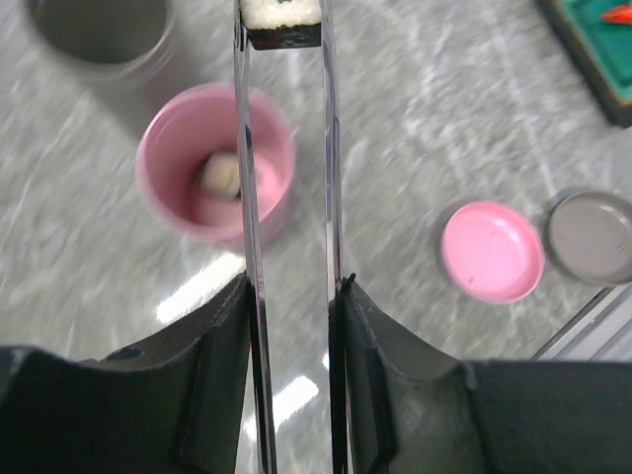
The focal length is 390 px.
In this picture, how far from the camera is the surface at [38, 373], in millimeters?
About 37 millimeters.

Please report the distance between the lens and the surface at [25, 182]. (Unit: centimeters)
About 39.8 centimeters.

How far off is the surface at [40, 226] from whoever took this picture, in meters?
About 0.396 meters.

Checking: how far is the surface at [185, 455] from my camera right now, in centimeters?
About 7.3 centimeters.

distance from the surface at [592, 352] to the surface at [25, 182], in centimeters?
About 65.1 centimeters.

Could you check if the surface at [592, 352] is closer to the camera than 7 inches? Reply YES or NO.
NO.

